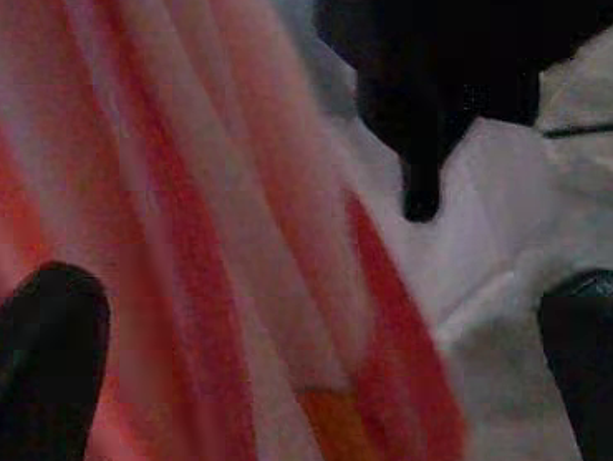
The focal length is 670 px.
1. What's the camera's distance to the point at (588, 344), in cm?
8.7 cm
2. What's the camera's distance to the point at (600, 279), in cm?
8.8 cm
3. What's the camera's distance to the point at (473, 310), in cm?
94.2 cm
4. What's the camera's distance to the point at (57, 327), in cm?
7.7 cm
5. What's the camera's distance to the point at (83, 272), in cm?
9.2 cm
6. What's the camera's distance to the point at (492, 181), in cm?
86.3 cm
